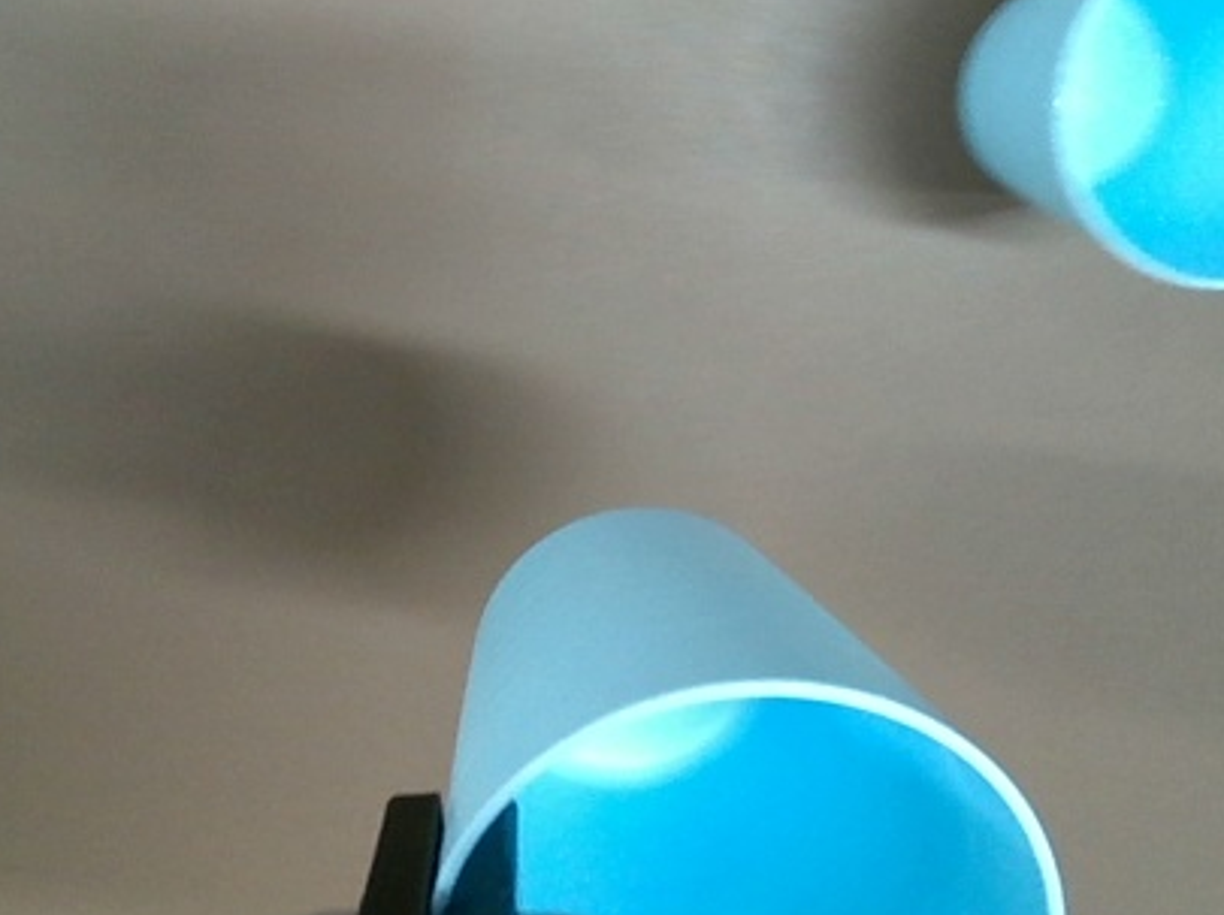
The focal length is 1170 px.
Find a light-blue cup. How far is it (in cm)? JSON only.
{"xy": [726, 783], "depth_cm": 20.8}
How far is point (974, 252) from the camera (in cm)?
31.7
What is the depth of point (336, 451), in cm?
33.2
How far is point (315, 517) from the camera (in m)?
0.338
